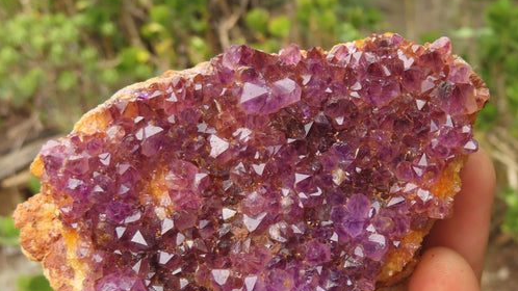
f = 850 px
The distance between the camera and pixel (468, 230) comes out to 22.3 cm.
Along the camera's viewing axis, the mineral specimen @ (257, 200) is 19.2 cm out.
Looking through the camera, pixel (221, 173) is about 19.6 cm away.
